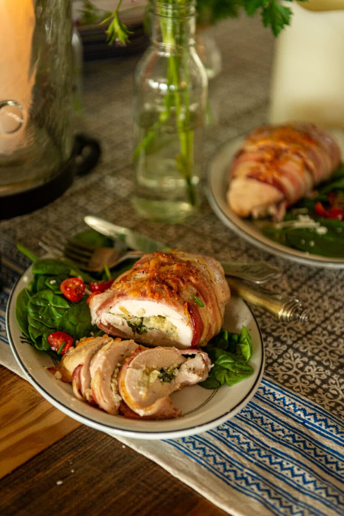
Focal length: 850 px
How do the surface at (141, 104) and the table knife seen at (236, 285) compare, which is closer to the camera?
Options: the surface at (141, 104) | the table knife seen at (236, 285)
the table knife seen at (236, 285)
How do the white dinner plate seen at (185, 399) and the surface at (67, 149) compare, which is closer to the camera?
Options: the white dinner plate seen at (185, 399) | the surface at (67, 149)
the white dinner plate seen at (185, 399)
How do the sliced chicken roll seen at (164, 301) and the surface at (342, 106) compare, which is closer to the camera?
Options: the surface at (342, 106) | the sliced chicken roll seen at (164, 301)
the sliced chicken roll seen at (164, 301)
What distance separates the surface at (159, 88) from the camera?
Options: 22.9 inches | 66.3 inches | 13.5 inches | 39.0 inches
39.0 inches
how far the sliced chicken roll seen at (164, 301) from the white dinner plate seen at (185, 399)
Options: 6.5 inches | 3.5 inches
3.5 inches
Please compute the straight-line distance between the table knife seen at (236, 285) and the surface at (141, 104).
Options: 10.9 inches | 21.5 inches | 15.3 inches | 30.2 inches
10.9 inches
